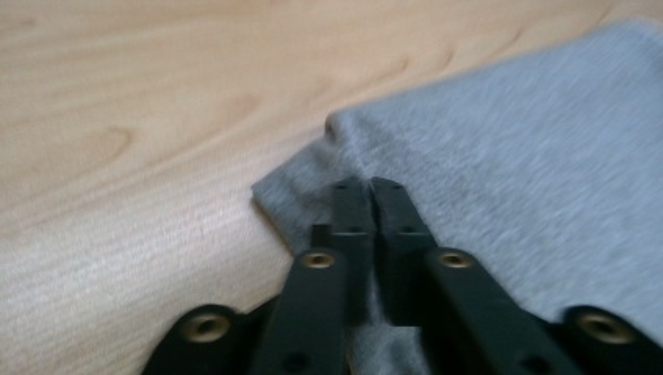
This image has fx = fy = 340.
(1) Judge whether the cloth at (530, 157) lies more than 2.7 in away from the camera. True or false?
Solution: True.
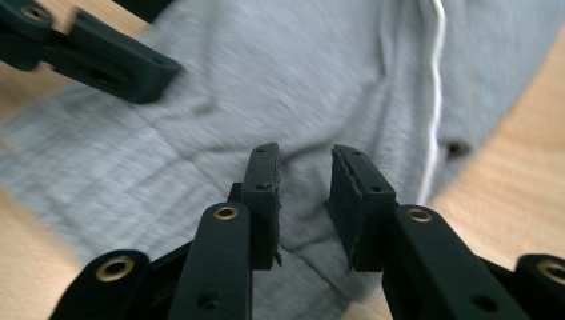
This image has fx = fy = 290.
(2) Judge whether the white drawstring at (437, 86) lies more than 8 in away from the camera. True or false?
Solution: False.
